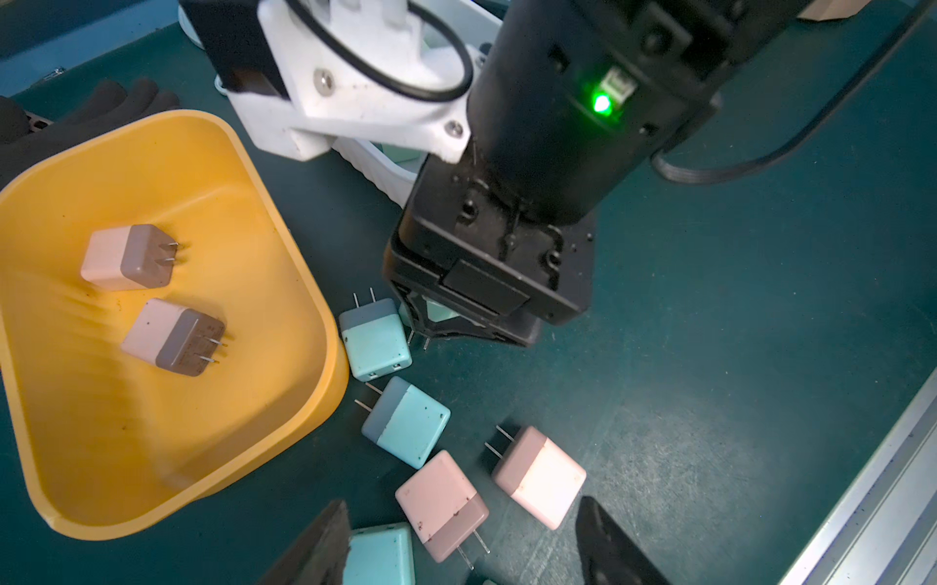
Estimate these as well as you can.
Compute the lateral displacement of the pink plug at (436, 496) from the center of the fingertips.
left: 1.6 centimeters

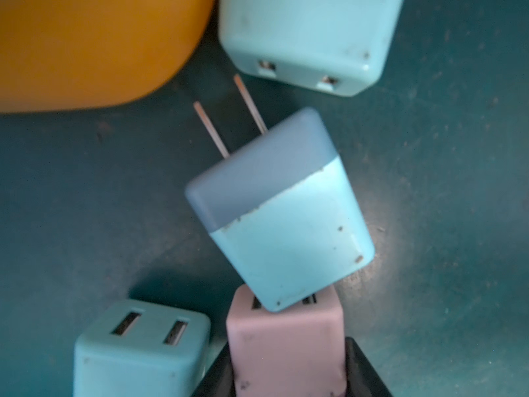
Compute the lateral displacement of the single pink plug at (283, 343) from the center of the fingertips.
left: 0.3 centimeters

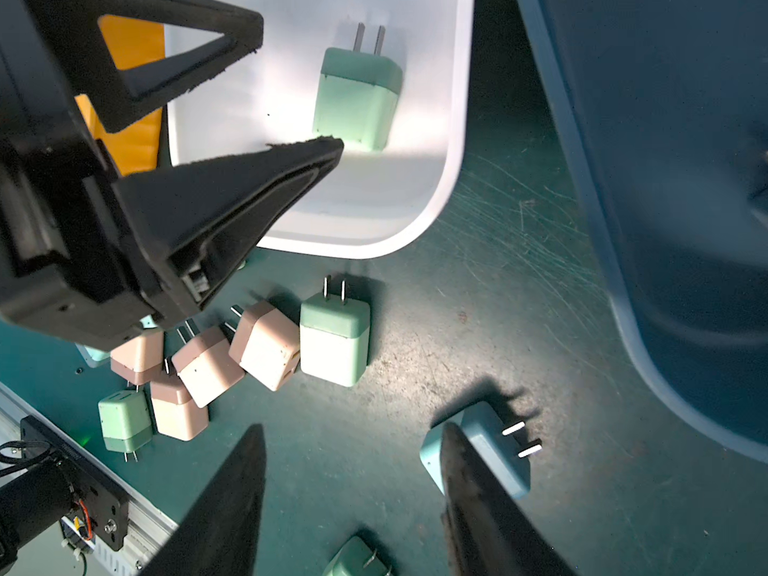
Compute the lateral displacement of the blue plug at (492, 443) from the center of the fingertips.
right: 7.3 centimeters

